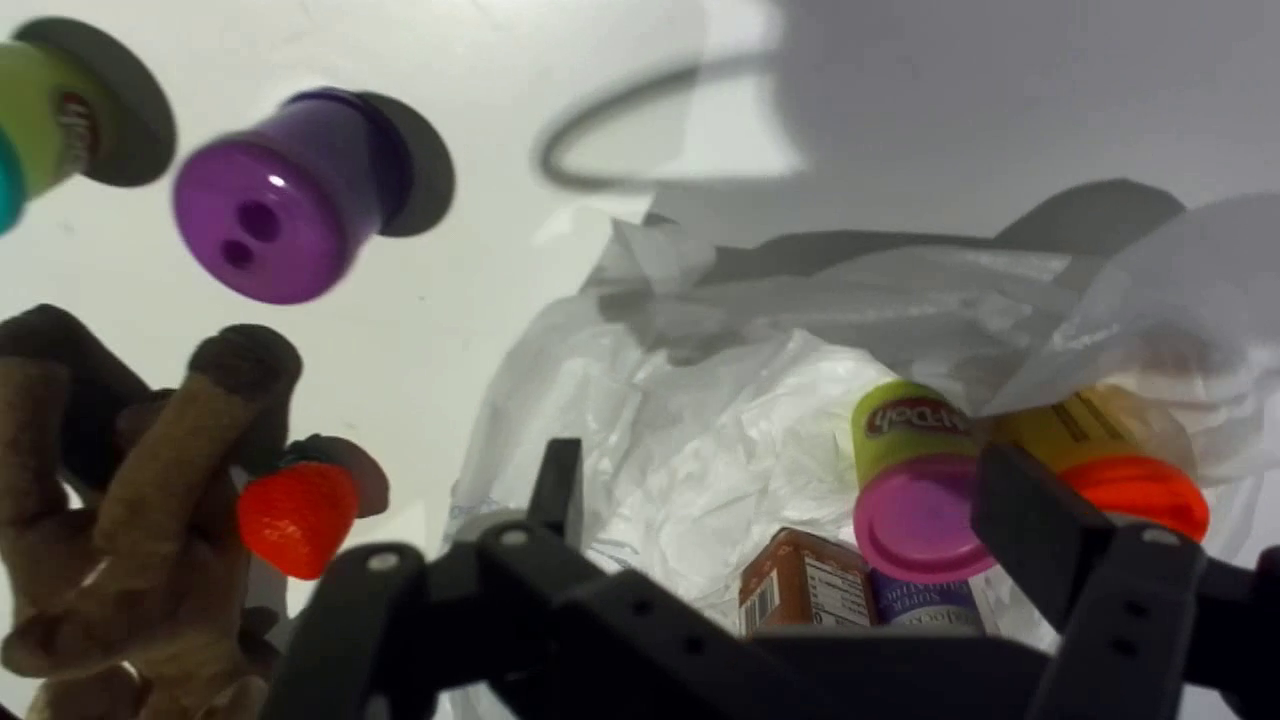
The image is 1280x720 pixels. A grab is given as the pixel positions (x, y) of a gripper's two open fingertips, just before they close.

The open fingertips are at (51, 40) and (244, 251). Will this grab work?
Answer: No

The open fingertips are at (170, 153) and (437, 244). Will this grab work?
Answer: Yes

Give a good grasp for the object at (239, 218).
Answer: [[210, 86], [392, 279]]

